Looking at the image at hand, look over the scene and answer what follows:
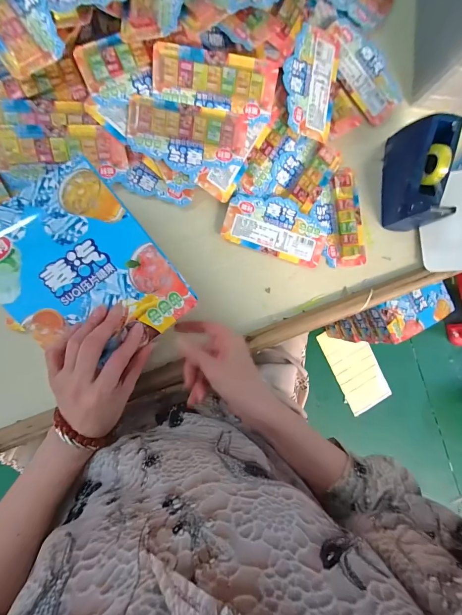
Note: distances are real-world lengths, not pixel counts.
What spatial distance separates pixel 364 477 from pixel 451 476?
1214mm

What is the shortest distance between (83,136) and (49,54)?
7.8 centimetres

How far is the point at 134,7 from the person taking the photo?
1.053ft

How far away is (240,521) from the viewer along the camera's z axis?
0.19 meters

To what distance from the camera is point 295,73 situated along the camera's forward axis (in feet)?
1.30

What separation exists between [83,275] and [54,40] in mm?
254

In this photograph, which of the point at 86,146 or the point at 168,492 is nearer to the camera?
the point at 168,492

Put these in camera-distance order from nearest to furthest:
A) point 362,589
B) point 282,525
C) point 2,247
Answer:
point 362,589, point 282,525, point 2,247

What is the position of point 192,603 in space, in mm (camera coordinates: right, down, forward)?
(-18, 134, 135)

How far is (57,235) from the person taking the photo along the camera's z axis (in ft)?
0.98

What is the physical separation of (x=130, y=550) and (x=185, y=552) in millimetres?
35

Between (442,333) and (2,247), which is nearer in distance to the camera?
(2,247)

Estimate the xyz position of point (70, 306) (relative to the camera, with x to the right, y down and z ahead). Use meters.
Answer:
(-0.163, -0.001, 0.304)

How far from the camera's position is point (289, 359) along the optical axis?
0.48 meters

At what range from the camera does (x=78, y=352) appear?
27.7 centimetres

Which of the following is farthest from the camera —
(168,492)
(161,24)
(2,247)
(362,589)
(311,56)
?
(311,56)

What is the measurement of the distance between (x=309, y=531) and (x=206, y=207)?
370 mm

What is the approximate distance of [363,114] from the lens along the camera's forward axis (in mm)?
446

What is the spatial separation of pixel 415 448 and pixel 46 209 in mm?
1376

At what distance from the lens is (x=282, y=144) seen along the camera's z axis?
41.9cm

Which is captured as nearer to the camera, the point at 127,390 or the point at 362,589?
the point at 362,589

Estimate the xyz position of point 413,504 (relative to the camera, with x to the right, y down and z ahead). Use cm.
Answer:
(16.7, 18.0, 27.3)

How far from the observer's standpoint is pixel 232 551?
0.565ft
